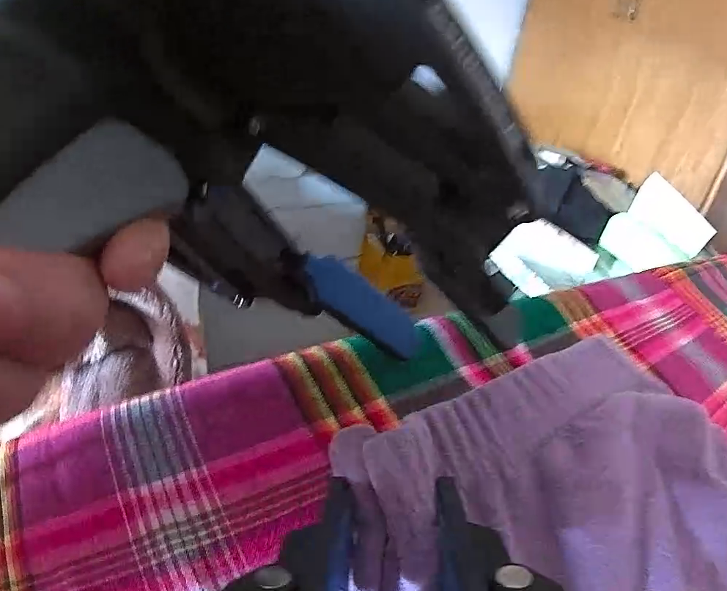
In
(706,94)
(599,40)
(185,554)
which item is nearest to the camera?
(185,554)

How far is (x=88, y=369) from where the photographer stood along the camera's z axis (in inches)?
14.82

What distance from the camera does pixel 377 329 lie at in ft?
0.54

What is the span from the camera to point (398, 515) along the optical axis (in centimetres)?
11.1

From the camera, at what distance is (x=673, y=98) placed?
2.659 feet

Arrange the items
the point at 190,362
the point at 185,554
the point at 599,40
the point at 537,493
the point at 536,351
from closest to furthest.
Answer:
the point at 185,554
the point at 537,493
the point at 536,351
the point at 190,362
the point at 599,40

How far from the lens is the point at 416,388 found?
16.5 centimetres

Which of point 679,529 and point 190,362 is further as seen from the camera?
point 190,362

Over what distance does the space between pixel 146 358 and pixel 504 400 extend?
366 mm

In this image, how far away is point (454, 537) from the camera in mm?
83

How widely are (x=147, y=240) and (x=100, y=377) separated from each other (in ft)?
1.23

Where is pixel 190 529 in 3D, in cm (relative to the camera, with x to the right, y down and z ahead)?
(-5.1, 6.5, 10.9)

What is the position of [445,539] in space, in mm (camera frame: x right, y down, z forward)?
(17, 51, 83)

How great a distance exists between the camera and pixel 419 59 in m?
0.07

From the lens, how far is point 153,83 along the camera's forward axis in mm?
72

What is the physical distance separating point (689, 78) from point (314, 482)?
45.15 inches

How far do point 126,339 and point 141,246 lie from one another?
39.6 centimetres

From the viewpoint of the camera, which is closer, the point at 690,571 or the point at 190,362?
the point at 690,571

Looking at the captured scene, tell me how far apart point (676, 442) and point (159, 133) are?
0.632 feet

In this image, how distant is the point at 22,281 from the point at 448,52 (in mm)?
81

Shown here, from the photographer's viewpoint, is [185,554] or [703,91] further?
[703,91]

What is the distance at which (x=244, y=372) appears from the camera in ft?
0.52

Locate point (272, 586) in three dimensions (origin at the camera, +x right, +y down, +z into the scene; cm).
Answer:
(-1.7, 5.1, 6.7)
